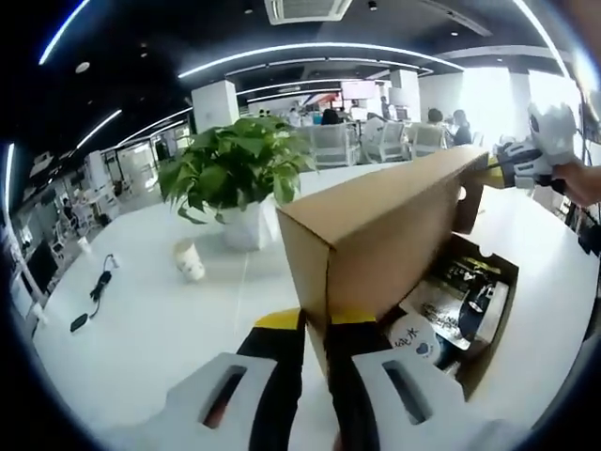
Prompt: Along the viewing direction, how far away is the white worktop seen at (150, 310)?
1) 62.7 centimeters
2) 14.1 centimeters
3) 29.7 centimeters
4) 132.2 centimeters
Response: 3

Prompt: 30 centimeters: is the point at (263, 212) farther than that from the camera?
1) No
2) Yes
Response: 2

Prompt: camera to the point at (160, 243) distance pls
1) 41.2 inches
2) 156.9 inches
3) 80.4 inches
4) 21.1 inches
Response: 4

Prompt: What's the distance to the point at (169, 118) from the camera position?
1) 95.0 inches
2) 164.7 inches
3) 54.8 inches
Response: 2

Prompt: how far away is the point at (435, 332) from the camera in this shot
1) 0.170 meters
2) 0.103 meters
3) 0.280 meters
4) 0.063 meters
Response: 1

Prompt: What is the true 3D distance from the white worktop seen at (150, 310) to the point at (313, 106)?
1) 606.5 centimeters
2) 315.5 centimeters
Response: 1

